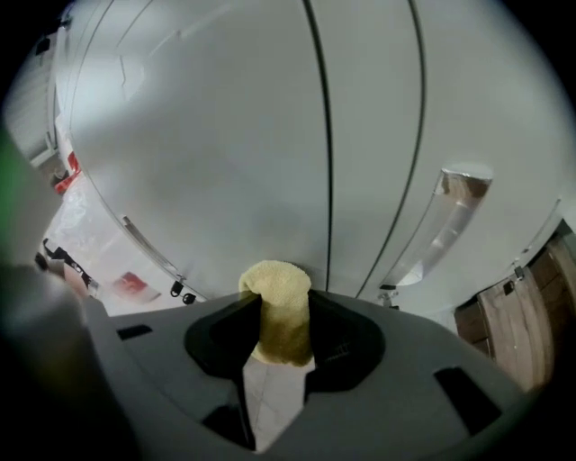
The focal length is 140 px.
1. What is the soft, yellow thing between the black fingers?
It is a yellow cloth.
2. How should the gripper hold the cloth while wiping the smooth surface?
Firmly, with the cloth bunched and pressed lightly.
3. How far is it from the surface at (215, 185) over to the surface at (221, 195)?
Approximately 6 millimeters.
4. What distance separates the cloth @ (277, 306) from the camera?
Approximately 86 millimeters.
5. Is it the surface at (170, 257) or the surface at (192, 213) that's closer to the camera?
The surface at (192, 213).
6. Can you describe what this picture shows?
A wide-angle view from a gripper shows its black fingers holding a yellow cloth in front of a pale, glossy surface with a handle, with household clutter off to the left and brown wooden furniture at the right.
7. For the log: distance between the surface at (192, 213) and the cloth @ (277, 306)?
Approximately 84 millimeters.
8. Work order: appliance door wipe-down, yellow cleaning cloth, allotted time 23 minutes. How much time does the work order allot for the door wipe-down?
The work order allots 23 minutes.
